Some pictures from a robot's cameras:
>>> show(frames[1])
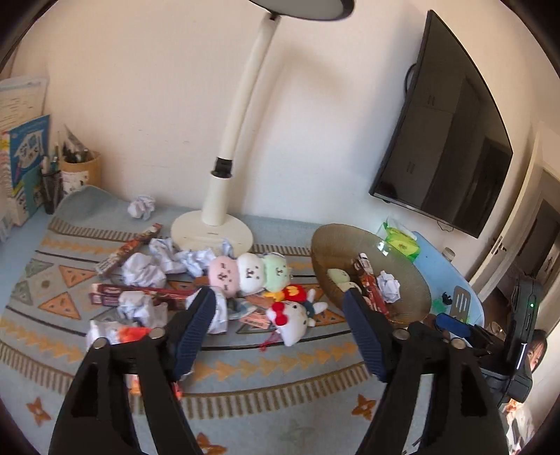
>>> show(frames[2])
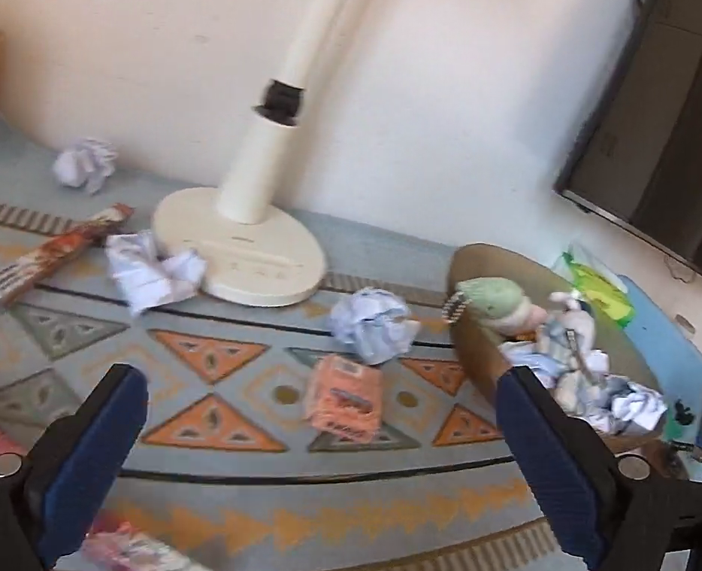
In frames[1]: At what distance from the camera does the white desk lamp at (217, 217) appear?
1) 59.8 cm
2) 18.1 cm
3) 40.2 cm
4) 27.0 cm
3
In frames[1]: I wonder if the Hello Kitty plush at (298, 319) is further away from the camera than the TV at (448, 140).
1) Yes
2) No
2
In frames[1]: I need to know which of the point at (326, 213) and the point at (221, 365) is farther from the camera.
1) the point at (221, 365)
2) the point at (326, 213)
2
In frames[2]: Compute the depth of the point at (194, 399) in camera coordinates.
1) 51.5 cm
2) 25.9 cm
2
